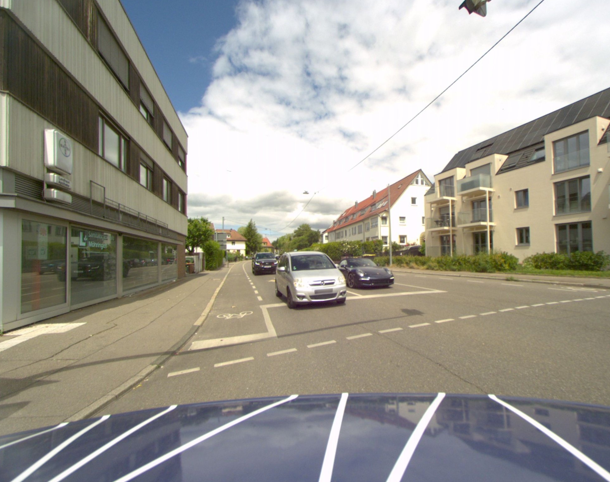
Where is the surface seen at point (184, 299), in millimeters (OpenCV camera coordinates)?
(-4486, 2294, 11805)

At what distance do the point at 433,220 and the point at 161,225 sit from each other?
2331 cm

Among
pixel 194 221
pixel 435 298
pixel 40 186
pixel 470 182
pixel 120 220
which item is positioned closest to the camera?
pixel 40 186

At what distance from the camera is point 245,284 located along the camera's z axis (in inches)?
670

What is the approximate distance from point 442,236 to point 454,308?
851 inches

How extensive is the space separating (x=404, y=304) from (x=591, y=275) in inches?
442

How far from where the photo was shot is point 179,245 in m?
18.9

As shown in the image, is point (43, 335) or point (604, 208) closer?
point (43, 335)

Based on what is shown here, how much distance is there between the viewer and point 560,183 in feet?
54.1

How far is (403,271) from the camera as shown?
71.7 feet

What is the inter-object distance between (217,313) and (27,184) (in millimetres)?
5014

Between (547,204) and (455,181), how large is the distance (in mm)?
8601

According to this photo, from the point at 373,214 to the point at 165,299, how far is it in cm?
3914

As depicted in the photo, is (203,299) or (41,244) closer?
(41,244)

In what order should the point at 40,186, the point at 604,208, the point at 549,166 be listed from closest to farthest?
the point at 40,186, the point at 604,208, the point at 549,166

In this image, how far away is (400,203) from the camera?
41.1 meters

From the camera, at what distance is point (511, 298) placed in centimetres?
852

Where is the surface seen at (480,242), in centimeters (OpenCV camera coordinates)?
(1495, 9, 2224)

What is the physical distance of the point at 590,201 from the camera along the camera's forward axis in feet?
49.7

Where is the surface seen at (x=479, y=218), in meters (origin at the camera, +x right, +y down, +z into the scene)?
(14.94, -1.89, 22.37)

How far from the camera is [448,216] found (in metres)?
29.1

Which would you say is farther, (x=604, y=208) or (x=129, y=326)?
(x=604, y=208)

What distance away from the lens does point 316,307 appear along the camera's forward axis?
847 centimetres
